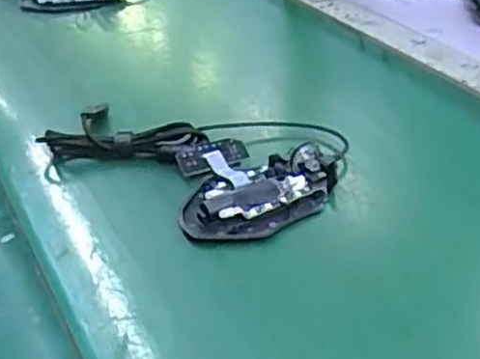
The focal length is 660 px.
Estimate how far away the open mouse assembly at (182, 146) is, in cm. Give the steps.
Opposite edges: (36, 141), (338, 171)
Physical span: about 22.5 cm
Span in pixels = sqrt((338 - 36)^2 + (171 - 141)^2) = 303 px
Depth = focal length * physical span / span in pixels = 660 * 22.5 / 303 = 49.0 cm
